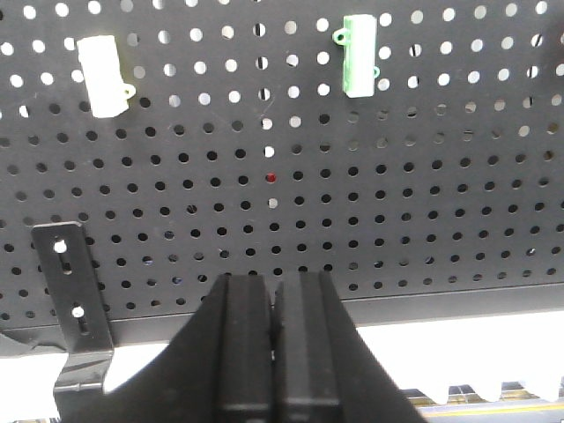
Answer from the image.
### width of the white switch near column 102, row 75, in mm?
18 millimetres.

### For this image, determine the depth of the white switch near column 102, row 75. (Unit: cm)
21 centimetres.

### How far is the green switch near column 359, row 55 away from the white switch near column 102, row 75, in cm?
13 centimetres.

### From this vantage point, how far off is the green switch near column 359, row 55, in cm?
21 centimetres.

